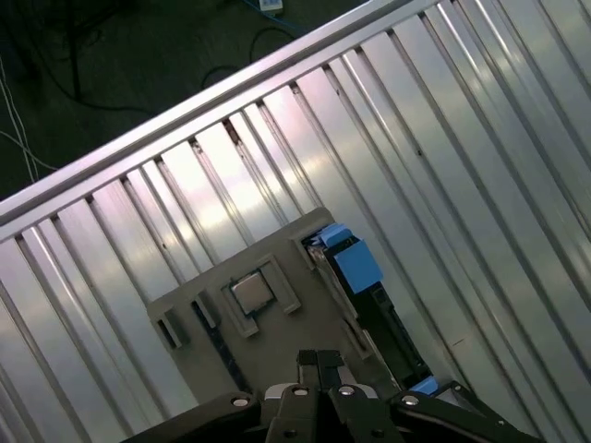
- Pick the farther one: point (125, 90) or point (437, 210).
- Point (125, 90)
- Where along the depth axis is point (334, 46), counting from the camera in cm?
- 38.4 cm
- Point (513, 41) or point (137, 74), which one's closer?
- Point (513, 41)
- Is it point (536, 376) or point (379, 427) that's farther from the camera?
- Point (536, 376)
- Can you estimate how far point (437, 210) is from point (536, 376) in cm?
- 20.3 cm
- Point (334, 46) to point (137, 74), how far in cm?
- 104.1 cm
